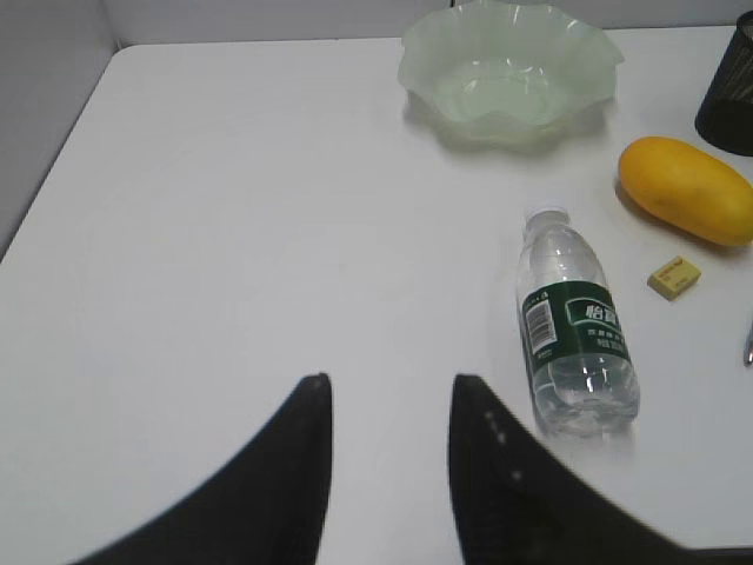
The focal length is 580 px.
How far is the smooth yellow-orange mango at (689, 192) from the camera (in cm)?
44.6
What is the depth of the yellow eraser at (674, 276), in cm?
45.9
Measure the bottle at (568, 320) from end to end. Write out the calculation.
Actual span ≈ 16.5 cm
Opposite edges: (543, 208), (595, 434)
Span in pixels = √((595 − 543)² + (434 − 208)²) = 232 px
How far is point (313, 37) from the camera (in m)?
0.69
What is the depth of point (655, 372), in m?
0.39
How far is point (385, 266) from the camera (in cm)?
45.9
